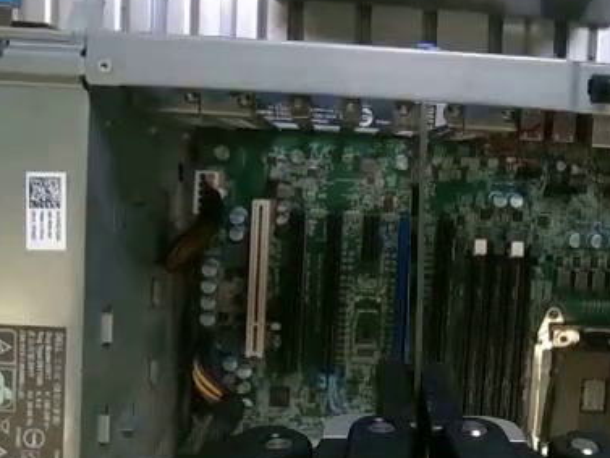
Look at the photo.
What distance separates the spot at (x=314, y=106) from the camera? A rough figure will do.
The distance from the camera to the spot at (x=314, y=106) comes out to 24 cm.
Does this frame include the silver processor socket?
yes
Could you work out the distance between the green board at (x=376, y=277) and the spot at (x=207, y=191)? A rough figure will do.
The distance of the green board at (x=376, y=277) from the spot at (x=207, y=191) is about 11 cm.
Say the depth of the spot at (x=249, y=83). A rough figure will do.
The distance from the camera to the spot at (x=249, y=83) is 20 cm.
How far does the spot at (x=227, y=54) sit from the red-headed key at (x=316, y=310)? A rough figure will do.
This photo doesn't show any red-headed key.
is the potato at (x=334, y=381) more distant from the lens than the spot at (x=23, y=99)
I don't see a potato.
